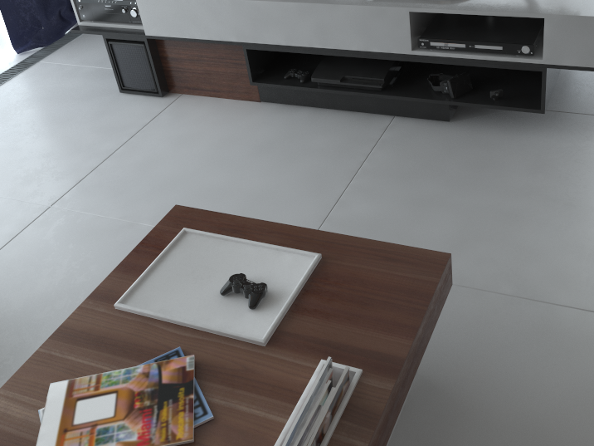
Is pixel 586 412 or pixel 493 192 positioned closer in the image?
pixel 586 412

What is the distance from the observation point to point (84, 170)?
3000 millimetres

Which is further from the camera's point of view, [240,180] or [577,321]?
[240,180]

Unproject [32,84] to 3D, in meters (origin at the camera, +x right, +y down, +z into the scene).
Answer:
(-1.34, -0.71, 3.77)

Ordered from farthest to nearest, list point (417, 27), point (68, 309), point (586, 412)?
1. point (417, 27)
2. point (68, 309)
3. point (586, 412)

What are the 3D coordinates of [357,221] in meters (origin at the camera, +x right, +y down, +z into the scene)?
(0.20, -0.01, 2.47)

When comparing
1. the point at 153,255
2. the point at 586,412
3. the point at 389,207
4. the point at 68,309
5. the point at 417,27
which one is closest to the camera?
the point at 586,412

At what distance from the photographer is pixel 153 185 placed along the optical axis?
2835mm

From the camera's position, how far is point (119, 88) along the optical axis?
11.5ft

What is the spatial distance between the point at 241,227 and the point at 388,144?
3.42ft

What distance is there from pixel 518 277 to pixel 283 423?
39.2 inches

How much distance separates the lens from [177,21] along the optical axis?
3.11 m

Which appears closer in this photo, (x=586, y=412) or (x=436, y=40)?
(x=586, y=412)

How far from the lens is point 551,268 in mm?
2151

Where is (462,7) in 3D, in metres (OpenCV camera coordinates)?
(0.59, -0.77, 2.54)

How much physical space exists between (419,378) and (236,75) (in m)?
1.78

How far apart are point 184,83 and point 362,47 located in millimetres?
978

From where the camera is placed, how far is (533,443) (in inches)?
67.4

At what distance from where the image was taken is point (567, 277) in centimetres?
211

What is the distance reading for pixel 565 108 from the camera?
2851 millimetres

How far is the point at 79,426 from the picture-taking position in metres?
1.50

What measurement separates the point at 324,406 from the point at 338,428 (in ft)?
0.17

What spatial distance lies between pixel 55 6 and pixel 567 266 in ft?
11.2
